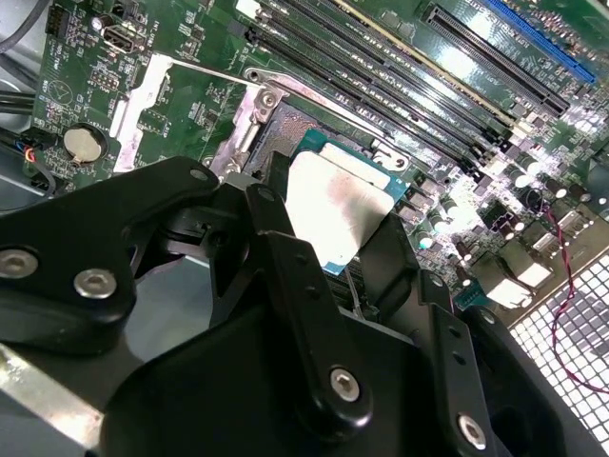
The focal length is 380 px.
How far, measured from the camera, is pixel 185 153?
0.216 meters

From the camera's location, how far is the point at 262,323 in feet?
0.254

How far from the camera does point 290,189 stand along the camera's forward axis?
0.147 meters

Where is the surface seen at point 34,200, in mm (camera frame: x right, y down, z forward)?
(-156, -15, 216)

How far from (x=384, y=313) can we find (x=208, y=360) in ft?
0.253

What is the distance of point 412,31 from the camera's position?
0.181 m

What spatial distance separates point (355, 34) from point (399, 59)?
0.083ft

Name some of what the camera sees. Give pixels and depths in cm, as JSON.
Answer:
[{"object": "cpu", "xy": [339, 206], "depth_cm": 15.2}]

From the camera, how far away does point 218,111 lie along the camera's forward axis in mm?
203

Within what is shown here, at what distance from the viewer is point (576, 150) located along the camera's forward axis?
21.5 cm

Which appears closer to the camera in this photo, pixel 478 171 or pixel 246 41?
pixel 246 41

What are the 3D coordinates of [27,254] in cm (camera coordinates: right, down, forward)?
(-4.5, 0.5, 6.1)

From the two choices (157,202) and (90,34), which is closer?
(157,202)

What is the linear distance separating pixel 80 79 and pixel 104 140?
0.033 metres

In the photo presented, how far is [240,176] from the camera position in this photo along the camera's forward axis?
5.05 inches

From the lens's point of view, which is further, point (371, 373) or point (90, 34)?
point (90, 34)

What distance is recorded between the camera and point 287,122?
20.1 centimetres

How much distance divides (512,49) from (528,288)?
141 millimetres
